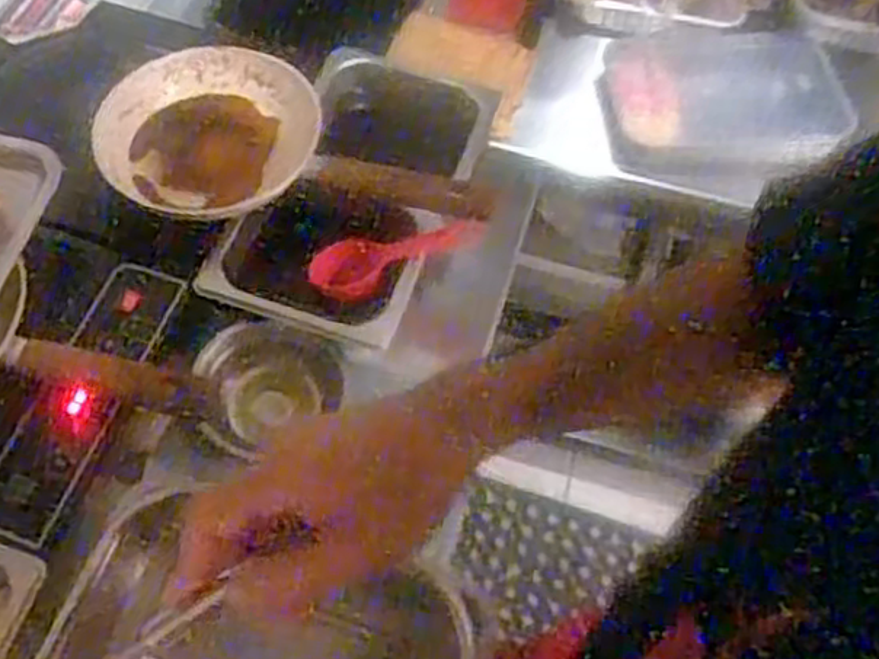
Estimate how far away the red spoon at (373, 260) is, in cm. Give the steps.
Edges: (307, 275), (480, 227)
Real span across the view ≈ 15.4 cm
Span in the image = sqrt((480 - 307)^2 + (275 - 227)^2) = 180 px
Focal length ≈ 1000 px
Distance = focal length * real span / span in the image = 1000 * 15.4 / 180 = 85.6 cm
